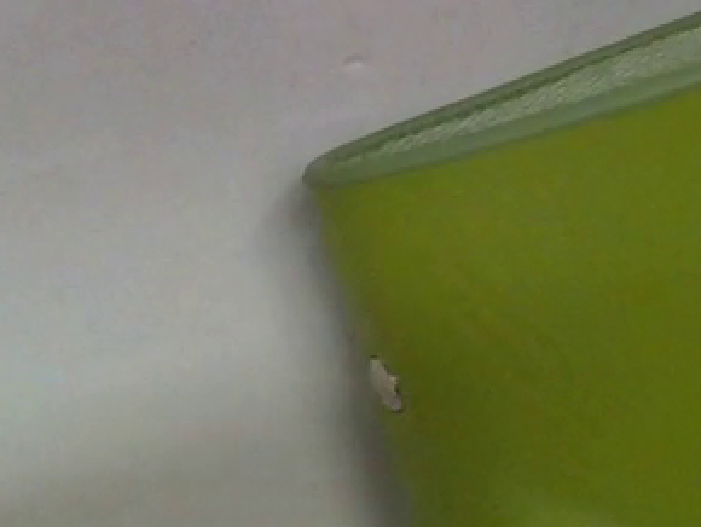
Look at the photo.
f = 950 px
[INFO] lens-to-pixel (x=472, y=446) distance: 0.09 m
[INFO] viewer distance to pixel (x=540, y=47): 0.10 m
[INFO] distance from camera to pixel (x=363, y=446): 0.11 m
[INFO] pixel (x=540, y=47) to pixel (x=308, y=313) dist: 0.04 m
[INFO] pixel (x=523, y=354) camera depth: 0.09 m
